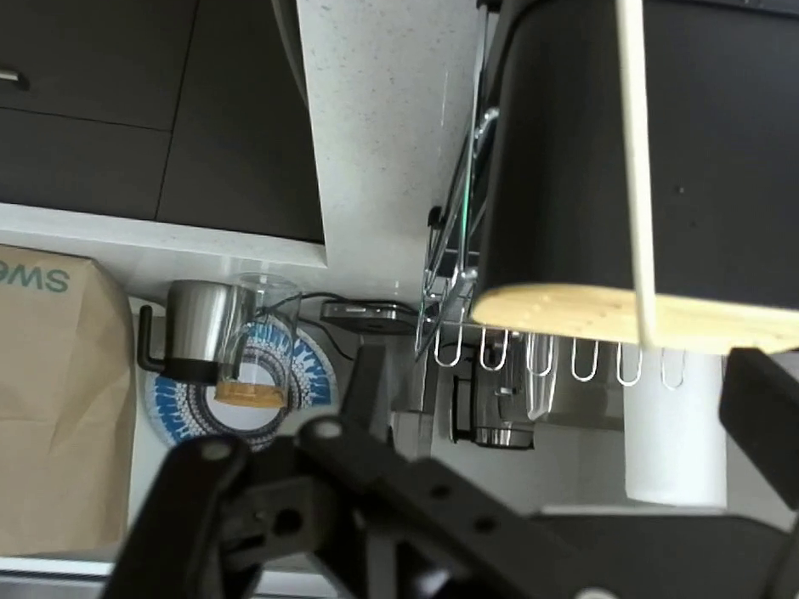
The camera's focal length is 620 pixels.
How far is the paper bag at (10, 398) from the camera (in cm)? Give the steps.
Real size ≈ 48.1 cm
Edges: (10, 248), (10, 555)
Apparent size = 555 - 248 = 307 px
Depth = focal length · real size / apparent size = 620 · 48.1 / 307 = 97.1 cm
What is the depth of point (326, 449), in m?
0.108
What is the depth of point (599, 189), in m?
0.187
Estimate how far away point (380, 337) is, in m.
1.366
